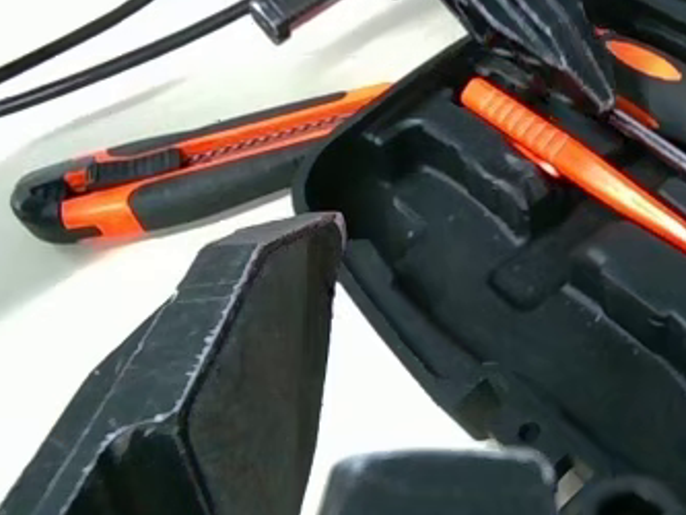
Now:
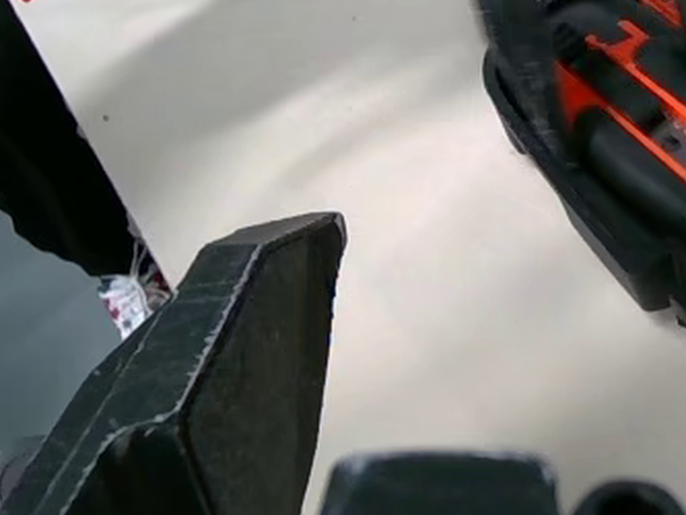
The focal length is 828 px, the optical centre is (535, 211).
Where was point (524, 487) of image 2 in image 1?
on the gripper
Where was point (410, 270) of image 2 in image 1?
hidden
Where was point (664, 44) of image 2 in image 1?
[482, 147]
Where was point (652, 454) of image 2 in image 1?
out of view
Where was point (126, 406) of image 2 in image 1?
on the gripper
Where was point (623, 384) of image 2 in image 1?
out of view
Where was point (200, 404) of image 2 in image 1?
on the gripper
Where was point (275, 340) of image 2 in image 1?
on the gripper
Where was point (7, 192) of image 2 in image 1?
out of view
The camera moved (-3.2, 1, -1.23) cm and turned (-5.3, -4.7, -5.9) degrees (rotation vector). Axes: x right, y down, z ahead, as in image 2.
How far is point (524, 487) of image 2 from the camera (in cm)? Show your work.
Match in image 1: it moves with the camera, so can't triangulate
Depth by eye ≈ 5.1 cm
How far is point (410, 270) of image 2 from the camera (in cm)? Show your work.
Match in image 1: hidden, so can't triangulate
Depth by eye ≈ 24.6 cm
